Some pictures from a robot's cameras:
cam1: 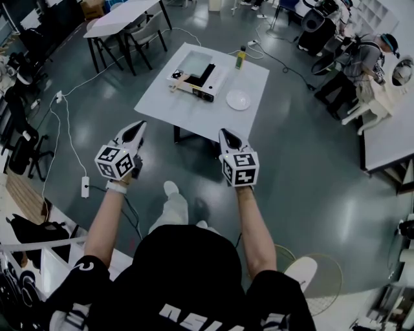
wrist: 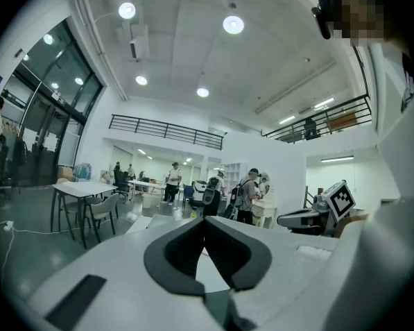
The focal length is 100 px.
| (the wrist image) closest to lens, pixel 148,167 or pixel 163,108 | pixel 163,108 |
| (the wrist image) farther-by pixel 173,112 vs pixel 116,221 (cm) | 356 |
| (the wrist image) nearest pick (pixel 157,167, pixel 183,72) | pixel 183,72 |
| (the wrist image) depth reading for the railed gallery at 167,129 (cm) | 503 |
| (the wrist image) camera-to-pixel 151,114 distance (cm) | 485 |
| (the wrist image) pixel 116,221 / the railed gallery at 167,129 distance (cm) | 452 |
